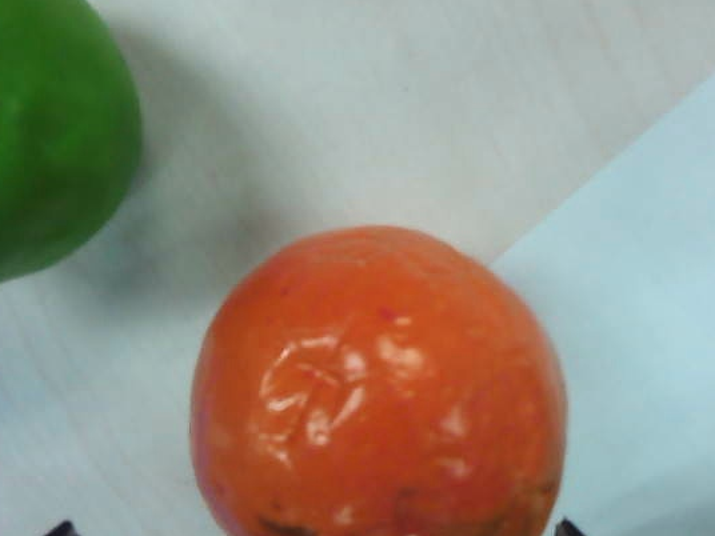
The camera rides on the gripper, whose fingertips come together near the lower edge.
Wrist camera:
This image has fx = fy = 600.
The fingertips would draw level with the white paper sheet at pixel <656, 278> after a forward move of 3.1 in.
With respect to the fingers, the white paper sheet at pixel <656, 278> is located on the right.
